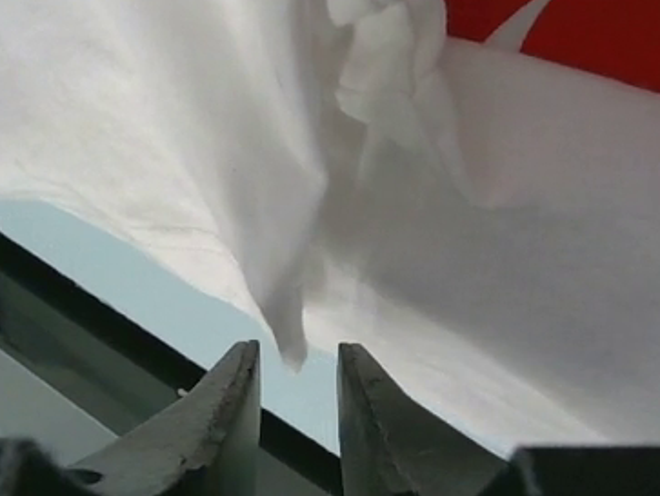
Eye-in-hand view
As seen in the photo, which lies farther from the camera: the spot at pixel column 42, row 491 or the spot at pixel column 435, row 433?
The spot at pixel column 435, row 433.
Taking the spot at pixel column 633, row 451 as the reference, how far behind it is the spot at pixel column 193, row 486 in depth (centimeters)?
2.4 centimetres.
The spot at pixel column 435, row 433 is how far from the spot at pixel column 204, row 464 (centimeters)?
2.3 centimetres.
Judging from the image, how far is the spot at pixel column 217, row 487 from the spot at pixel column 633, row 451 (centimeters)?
4.7 centimetres.
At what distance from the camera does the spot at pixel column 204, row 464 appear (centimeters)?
6.5 centimetres.
